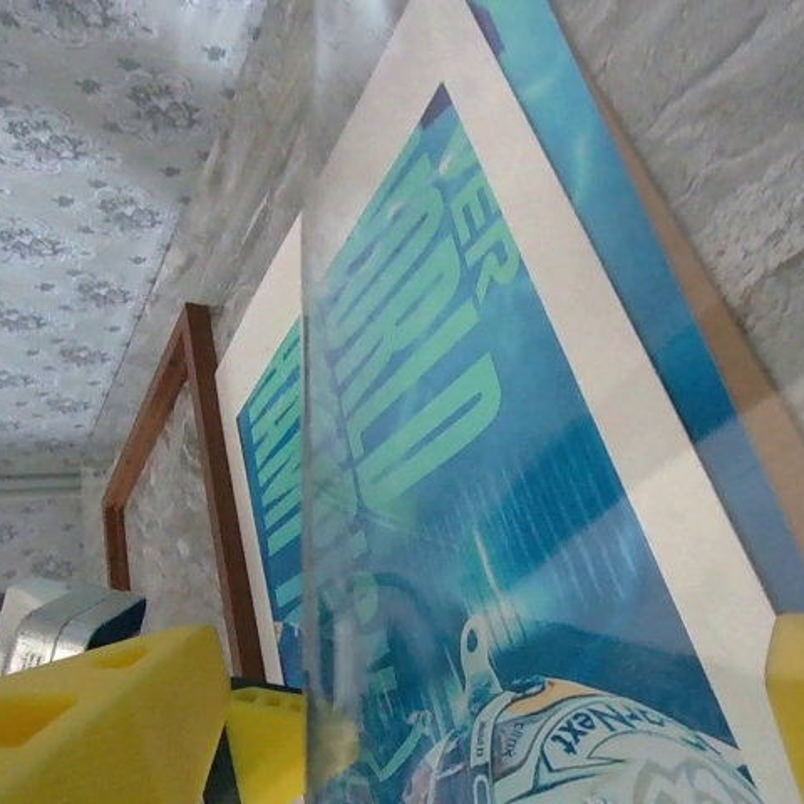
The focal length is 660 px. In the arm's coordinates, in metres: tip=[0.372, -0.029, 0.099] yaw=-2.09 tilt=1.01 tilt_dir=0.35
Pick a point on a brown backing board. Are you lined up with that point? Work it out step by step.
Brown backing board: pixel (756, 402)
Where the gripper would land, going straight down: (784, 587)
Gap right in the picture ≈ -0.003 m
Gap up in the picture ≈ 0.042 m
Picture right, in the arm's axes = (cos(yaw), sin(yaw)) = (cos(-2.09), sin(-2.09)) = (-0.496, -0.868)
Picture up, in the arm's axes = (-sin(yaw), cos(yaw)) = (0.868, -0.496)
Move = gap right × picture right + gap up × picture up = -0.003 × (-0.496, -0.868) + 0.042 × (0.868, -0.496) = (0.038, -0.018) m
Goal = tip + move = (0.372, -0.029) + (0.038, -0.018) = (0.410, -0.047) m
Distance to move = √(0.038² + (-0.018)²) = 0.042 m
Lined up (within 0.02 m)? 0.042 ≥ 0.02, so no
